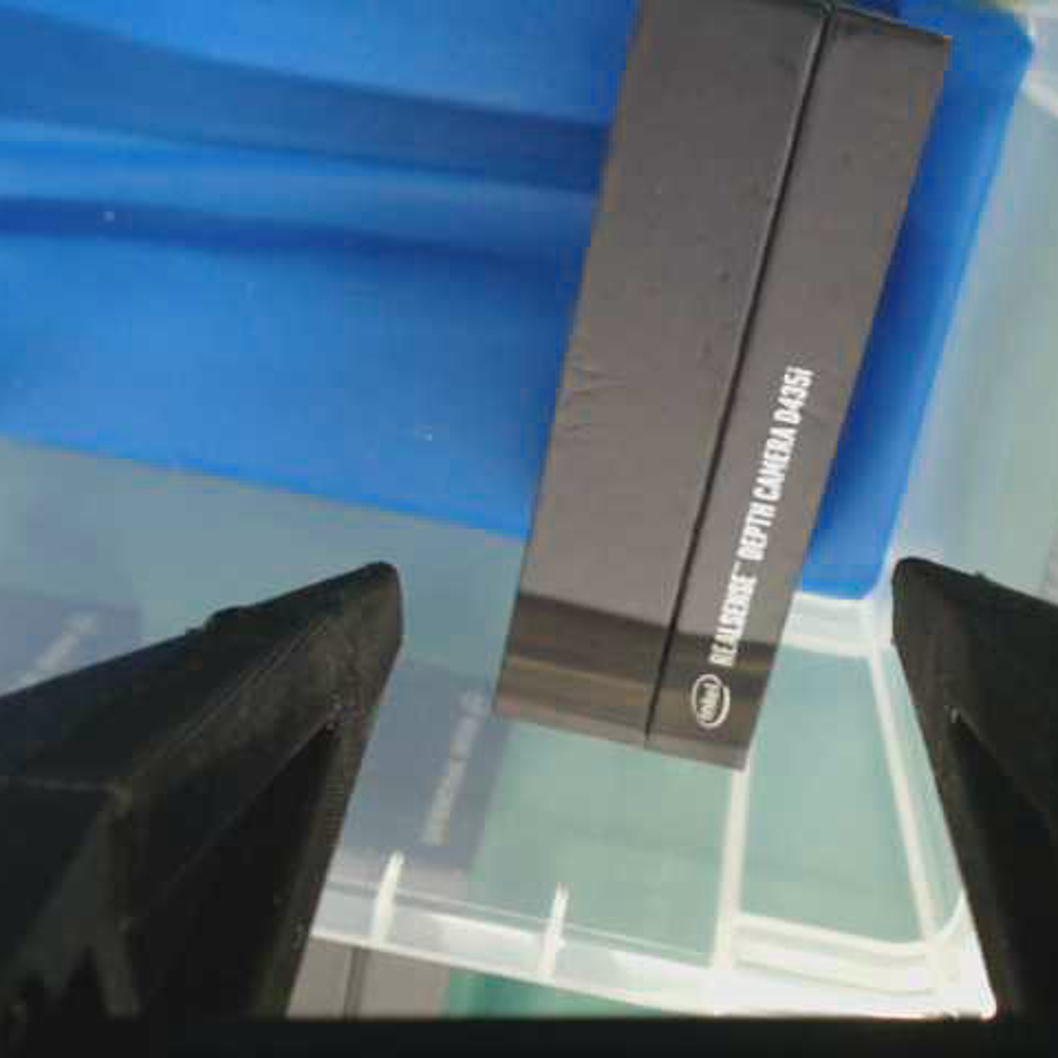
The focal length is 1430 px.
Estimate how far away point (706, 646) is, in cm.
27.7
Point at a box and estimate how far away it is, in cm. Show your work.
Pixel: (717, 375)
Opposite edges: (571, 335), (850, 400)
Apparent size = √((850 - 571)² + (400 - 335)²) = 286 px
Actual size ≈ 5.1 cm
Distance from the camera = focal length · actual size / apparent size = 1430 · 5.1 / 286 = 25.5 cm
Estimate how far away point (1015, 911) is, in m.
0.122
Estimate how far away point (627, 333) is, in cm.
25.5
